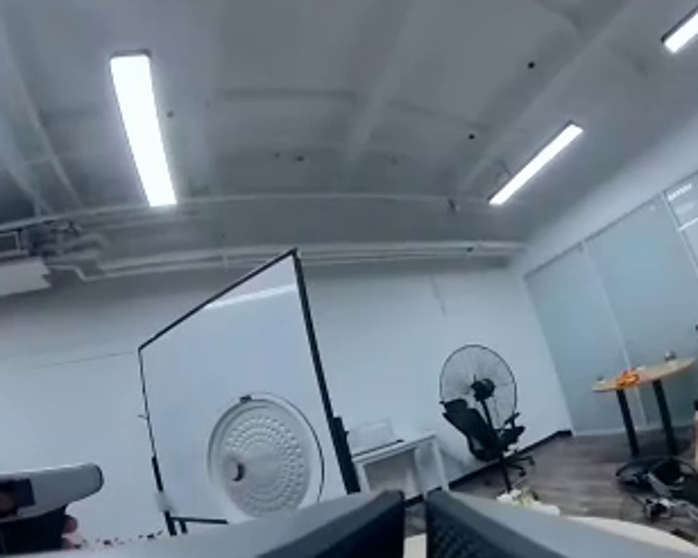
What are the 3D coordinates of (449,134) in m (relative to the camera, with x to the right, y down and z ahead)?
(1.085, -1.658, 3.670)

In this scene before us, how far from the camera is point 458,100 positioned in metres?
3.232

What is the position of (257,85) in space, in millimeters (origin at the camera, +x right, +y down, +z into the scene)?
(-800, -1614, 2755)

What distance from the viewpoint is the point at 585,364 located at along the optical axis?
345.4 centimetres

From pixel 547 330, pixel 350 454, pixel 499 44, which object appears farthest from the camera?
pixel 547 330

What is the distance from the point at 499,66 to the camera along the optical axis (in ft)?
9.351

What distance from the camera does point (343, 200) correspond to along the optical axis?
13.586 feet

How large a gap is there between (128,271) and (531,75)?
417.9 centimetres

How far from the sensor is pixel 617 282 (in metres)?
3.070

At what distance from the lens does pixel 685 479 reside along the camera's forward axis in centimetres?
128.4

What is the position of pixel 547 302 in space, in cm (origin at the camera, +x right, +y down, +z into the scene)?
(264.1, 27.0, 407.4)

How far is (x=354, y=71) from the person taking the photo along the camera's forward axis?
9.232ft

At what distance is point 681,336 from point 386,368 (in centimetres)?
312.1

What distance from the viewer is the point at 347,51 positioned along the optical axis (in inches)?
103.42

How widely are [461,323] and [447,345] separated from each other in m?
0.382

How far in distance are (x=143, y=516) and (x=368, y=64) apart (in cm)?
429.9

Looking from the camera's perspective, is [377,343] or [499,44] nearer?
[499,44]

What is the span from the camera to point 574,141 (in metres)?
3.548

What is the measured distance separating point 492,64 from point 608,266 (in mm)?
2500

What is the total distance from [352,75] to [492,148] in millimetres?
1722

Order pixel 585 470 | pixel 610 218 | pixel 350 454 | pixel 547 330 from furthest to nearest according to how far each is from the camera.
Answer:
pixel 547 330, pixel 610 218, pixel 585 470, pixel 350 454

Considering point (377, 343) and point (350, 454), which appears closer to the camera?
point (350, 454)
